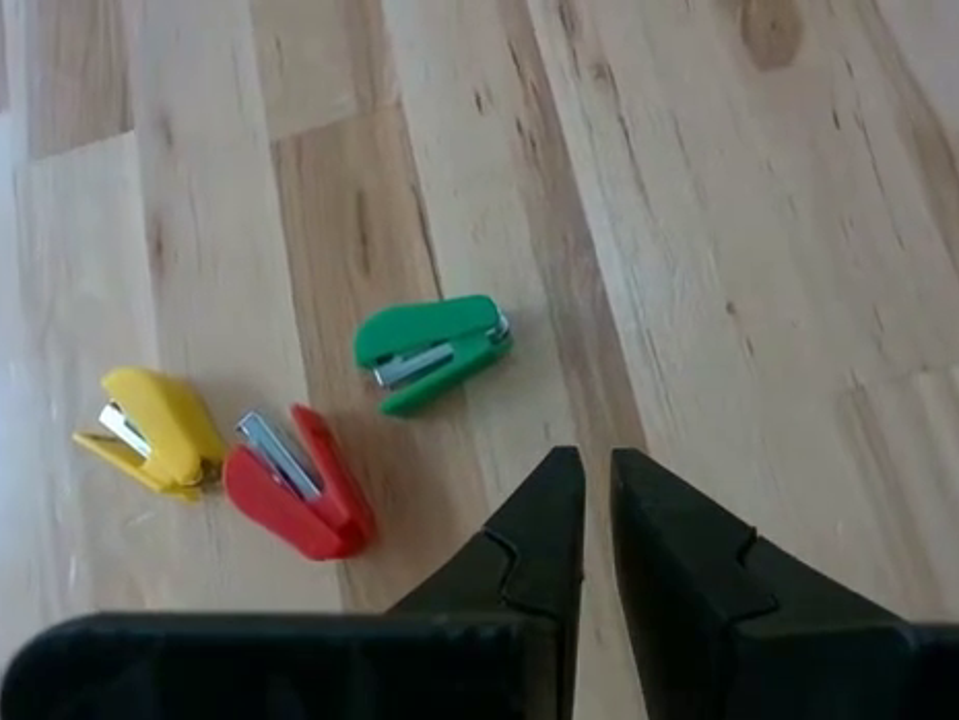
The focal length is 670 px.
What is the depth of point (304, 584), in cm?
17.8
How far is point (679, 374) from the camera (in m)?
0.176
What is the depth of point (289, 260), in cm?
19.8
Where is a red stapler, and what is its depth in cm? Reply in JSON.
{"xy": [300, 483], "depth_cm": 16.9}
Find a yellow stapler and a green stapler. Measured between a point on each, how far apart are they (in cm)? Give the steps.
Yellow stapler: pixel (147, 430), depth ≈ 17.5 cm
Green stapler: pixel (427, 353), depth ≈ 17.2 cm
Gap in the image plane ≈ 7.7 cm
Depth gap = 17.5 - 17.2 = 0.3 cm
Straight-line distance = √(gap in the image plane² + depth gap²) = √(7.7² + 0.3²) = 7.7 cm
